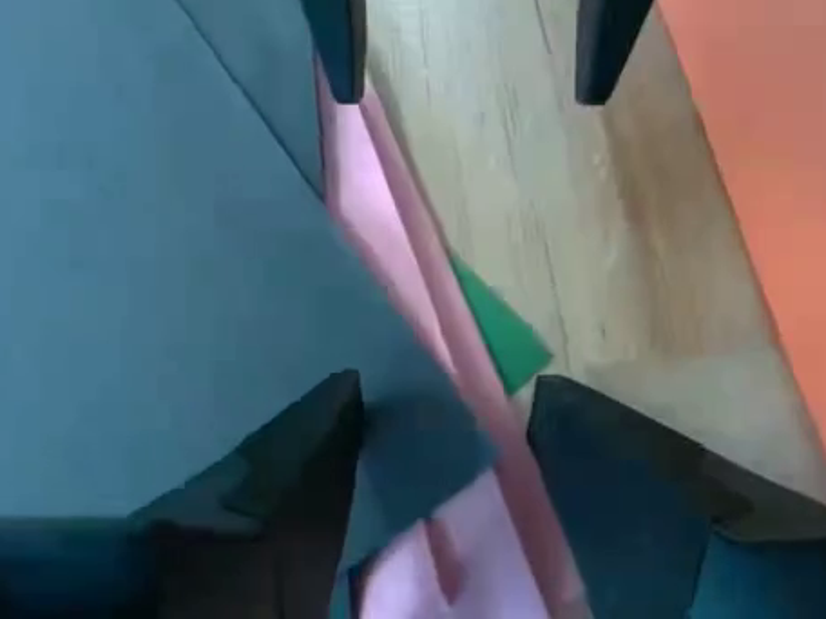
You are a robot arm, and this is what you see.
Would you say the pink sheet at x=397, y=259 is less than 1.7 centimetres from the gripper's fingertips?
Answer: No
